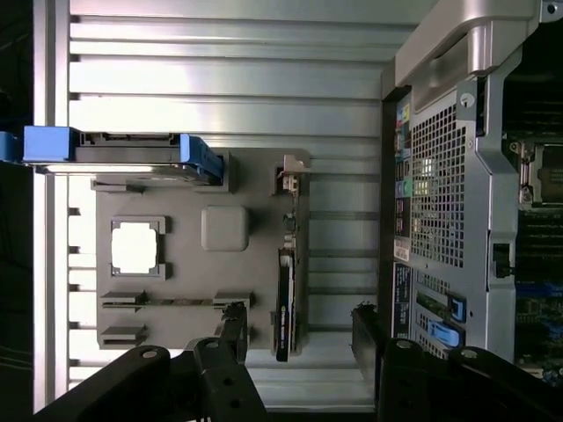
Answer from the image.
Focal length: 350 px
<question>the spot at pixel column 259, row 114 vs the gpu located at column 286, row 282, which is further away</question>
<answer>the spot at pixel column 259, row 114</answer>
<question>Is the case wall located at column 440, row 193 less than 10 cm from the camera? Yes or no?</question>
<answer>no</answer>
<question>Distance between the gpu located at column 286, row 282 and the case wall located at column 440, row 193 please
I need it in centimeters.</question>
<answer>13.8 cm</answer>
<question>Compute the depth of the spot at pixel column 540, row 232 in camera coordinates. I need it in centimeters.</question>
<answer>34.9 cm</answer>
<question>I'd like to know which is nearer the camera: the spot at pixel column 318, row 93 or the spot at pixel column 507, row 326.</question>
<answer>the spot at pixel column 507, row 326</answer>
